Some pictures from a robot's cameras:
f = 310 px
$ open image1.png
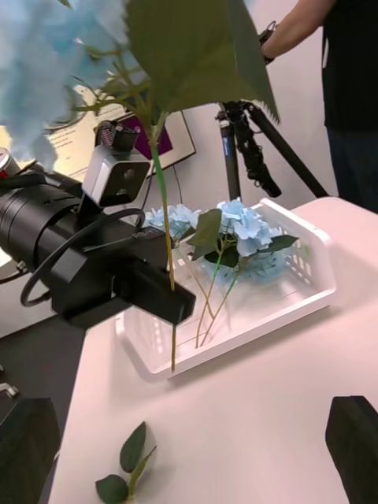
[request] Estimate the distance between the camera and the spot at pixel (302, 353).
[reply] about 46.3 cm
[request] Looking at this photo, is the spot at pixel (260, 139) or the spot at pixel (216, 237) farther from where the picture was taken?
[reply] the spot at pixel (260, 139)
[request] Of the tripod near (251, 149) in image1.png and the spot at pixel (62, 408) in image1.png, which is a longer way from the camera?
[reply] the spot at pixel (62, 408) in image1.png
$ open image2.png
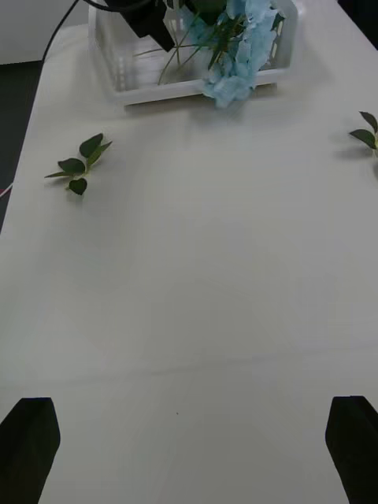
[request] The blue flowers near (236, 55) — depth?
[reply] about 51.5 cm
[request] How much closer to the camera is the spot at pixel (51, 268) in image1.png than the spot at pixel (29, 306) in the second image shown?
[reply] 16.6 cm
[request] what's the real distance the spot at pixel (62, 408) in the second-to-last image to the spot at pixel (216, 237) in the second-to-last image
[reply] about 151.0 cm
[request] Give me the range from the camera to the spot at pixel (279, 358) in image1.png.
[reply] about 47.1 cm
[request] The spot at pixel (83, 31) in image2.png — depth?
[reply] about 78.9 cm
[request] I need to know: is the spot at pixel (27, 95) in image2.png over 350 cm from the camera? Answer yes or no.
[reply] no
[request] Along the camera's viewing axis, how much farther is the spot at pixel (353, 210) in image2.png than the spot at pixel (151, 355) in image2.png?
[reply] about 8.3 cm
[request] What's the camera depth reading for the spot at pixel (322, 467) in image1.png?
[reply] about 33.1 cm
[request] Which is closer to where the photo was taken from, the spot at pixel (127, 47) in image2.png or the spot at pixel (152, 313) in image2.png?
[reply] the spot at pixel (152, 313) in image2.png
